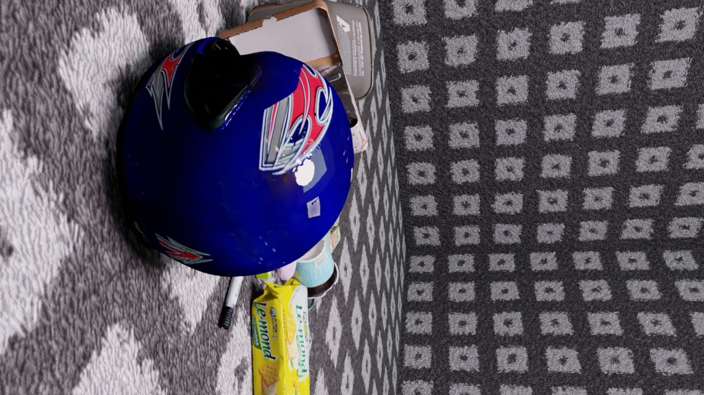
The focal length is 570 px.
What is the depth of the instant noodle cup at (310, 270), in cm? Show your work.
Edge pixels: (283, 273), (330, 236)
Actual size ≈ 11.8 cm
Apparent size = sqrt((330 - 283)^2 + (273 - 236)^2) = 60 px
Depth = focal length * actual size / apparent size = 570 * 11.8 / 60 = 112.1 cm
